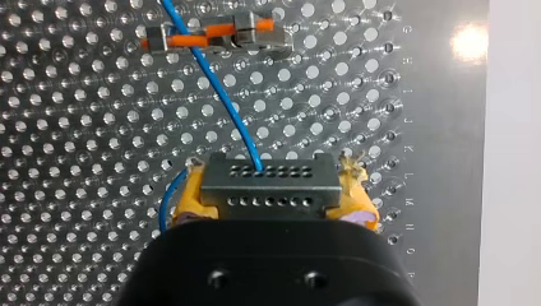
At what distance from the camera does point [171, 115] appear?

32.0 cm from the camera.

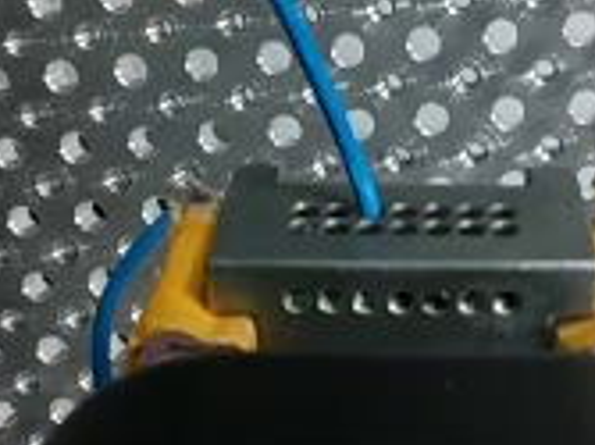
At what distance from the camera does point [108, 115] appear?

33.0 cm from the camera.

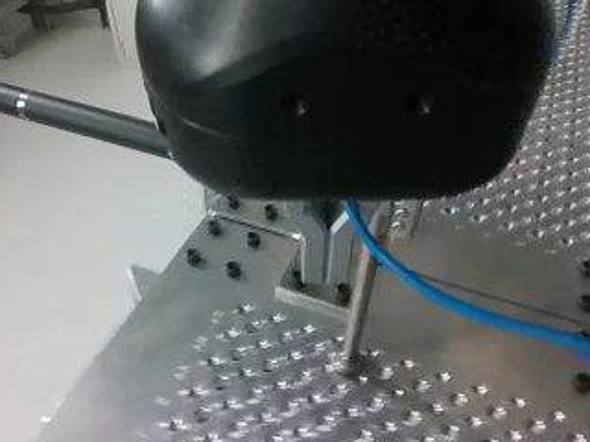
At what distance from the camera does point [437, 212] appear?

41.0 cm from the camera.

